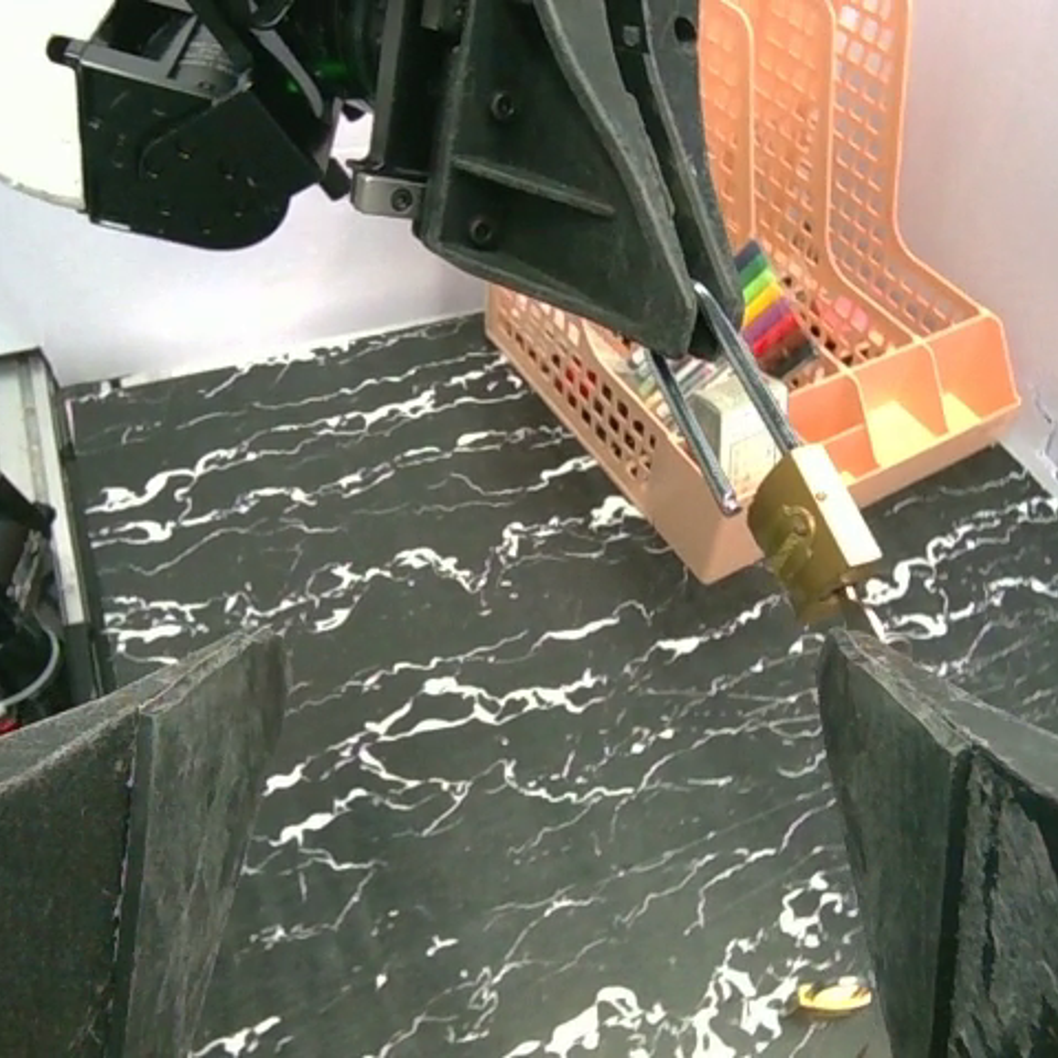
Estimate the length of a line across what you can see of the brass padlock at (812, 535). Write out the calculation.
Physical size ≈ 2.1 cm
Opposite edges: (768, 560), (859, 510)
Size in the image = √((859 − 768)² + (560 − 510)²) = 104 px
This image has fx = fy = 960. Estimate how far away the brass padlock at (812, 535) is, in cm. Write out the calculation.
Distance from the camera = focal length × physical size / size in the image = 960 × 2.1 / 104 = 19.4 cm
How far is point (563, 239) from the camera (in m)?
0.225
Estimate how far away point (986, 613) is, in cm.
69.0
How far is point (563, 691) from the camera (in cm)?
61.7
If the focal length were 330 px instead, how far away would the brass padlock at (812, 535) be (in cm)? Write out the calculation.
Distance from the camera = focal length × physical size / size in the image = 330 × 2.1 / 104 = 6.7 cm
